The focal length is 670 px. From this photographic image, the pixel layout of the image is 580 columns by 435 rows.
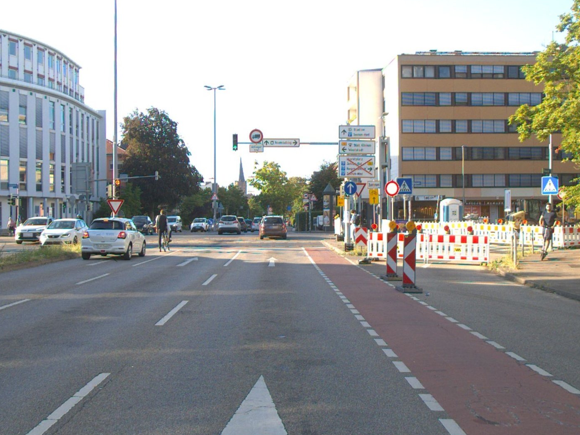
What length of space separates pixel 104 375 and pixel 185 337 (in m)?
2.21

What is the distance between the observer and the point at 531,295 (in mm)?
14288

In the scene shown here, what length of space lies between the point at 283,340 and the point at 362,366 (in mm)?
1600

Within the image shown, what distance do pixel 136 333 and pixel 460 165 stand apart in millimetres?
67584

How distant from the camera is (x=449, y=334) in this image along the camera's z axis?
917 cm

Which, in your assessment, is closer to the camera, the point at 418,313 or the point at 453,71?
the point at 418,313

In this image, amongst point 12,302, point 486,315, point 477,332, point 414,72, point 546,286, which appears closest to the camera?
point 477,332

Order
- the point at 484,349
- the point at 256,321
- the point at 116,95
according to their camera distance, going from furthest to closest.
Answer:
the point at 116,95, the point at 256,321, the point at 484,349

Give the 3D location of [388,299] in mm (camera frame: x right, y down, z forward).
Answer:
(1900, 1516, 13022)

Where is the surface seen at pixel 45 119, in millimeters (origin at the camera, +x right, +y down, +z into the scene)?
(-28882, -10972, 79041)

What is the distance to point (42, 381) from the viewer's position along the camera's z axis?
6362 millimetres

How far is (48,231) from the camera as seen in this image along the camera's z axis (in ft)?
133

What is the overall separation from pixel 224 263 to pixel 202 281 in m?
6.60

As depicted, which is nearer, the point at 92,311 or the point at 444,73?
the point at 92,311

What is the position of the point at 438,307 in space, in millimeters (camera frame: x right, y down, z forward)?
(2658, 1531, 12034)

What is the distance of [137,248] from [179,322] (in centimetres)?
1629

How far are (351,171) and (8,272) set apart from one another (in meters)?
20.1

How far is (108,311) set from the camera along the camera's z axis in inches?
439

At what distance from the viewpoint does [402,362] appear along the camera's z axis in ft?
24.4

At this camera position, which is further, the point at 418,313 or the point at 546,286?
the point at 546,286

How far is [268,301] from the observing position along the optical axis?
12.5 metres

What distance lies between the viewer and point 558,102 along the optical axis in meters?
24.8

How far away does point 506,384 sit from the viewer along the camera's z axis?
644cm
